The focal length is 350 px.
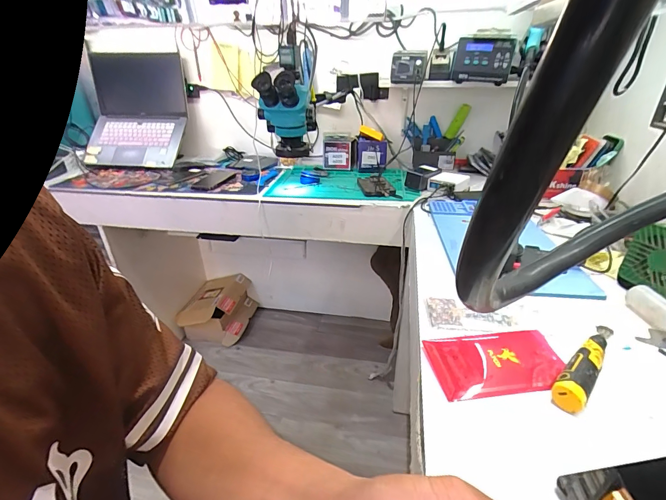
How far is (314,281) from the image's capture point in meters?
1.65

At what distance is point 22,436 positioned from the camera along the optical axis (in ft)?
0.60

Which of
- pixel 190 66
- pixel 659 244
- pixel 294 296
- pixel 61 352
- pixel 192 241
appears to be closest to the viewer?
pixel 61 352

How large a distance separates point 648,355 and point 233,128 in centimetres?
120.9

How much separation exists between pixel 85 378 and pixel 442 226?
0.75 meters

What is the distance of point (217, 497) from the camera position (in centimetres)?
24.2

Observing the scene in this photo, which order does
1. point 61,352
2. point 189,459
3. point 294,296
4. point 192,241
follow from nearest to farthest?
1. point 61,352
2. point 189,459
3. point 192,241
4. point 294,296

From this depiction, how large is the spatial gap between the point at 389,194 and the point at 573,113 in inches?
35.01

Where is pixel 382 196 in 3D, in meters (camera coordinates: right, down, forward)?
(0.135, -0.144, 0.937)

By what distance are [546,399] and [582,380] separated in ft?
0.14

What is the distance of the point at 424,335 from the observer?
46.4 cm

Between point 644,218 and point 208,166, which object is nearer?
point 644,218

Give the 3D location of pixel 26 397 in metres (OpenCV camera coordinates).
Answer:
(-0.167, 0.080, 0.189)

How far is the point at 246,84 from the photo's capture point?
1073 millimetres

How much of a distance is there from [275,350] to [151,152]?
904 millimetres

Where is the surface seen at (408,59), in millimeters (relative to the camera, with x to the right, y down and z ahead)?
(190, -478, 875)

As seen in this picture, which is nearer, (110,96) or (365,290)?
(110,96)

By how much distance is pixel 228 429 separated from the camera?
0.897ft

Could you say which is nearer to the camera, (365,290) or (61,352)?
(61,352)

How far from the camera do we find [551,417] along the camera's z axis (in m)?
0.38

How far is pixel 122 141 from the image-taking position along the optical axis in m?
1.15

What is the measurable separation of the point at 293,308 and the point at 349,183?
0.87 meters

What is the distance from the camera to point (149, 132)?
1.15 meters
